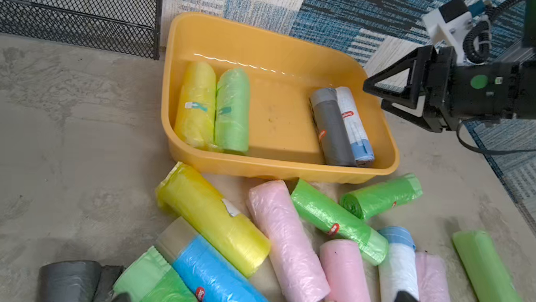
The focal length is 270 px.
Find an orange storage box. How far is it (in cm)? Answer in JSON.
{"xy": [289, 67], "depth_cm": 49.7}
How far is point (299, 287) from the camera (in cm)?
28.6
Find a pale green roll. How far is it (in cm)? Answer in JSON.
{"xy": [233, 86], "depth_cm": 37.7}
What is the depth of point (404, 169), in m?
0.50
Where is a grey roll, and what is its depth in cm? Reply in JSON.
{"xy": [328, 120], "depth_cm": 44.1}
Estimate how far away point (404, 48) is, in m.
0.57
